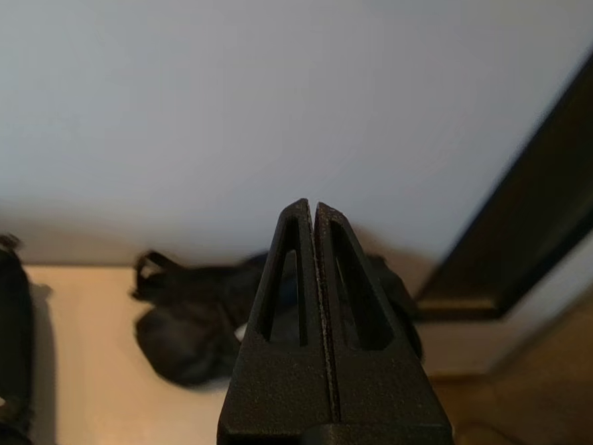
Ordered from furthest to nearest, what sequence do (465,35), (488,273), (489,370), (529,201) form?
(489,370)
(488,273)
(529,201)
(465,35)

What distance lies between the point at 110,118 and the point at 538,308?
1.090 m

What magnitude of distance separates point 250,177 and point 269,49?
0.201 m

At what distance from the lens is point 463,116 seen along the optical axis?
0.632 meters

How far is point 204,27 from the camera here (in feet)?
1.584

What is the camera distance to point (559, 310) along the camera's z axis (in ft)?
3.756

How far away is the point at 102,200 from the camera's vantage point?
0.649 meters

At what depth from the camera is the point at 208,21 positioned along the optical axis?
0.479 meters

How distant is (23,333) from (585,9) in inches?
31.37

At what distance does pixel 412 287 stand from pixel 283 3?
68.4 centimetres

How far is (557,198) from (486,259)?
199 millimetres

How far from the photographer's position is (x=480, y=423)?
136.3 cm

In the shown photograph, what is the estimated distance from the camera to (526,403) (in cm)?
143.2

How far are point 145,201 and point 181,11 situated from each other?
11.78 inches

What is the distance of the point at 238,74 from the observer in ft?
1.745

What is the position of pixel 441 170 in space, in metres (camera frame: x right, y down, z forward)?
(0.231, -0.083, 0.711)

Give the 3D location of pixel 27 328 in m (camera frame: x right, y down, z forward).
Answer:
(-0.351, 0.139, 0.547)

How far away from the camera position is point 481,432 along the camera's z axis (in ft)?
4.417

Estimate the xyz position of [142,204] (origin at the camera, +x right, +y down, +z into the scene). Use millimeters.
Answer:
(-241, -28, 669)

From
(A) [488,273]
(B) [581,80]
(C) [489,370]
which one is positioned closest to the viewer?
(B) [581,80]

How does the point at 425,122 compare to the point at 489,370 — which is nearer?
the point at 425,122

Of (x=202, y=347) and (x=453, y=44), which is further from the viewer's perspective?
(x=202, y=347)

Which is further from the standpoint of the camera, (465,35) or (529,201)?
(529,201)
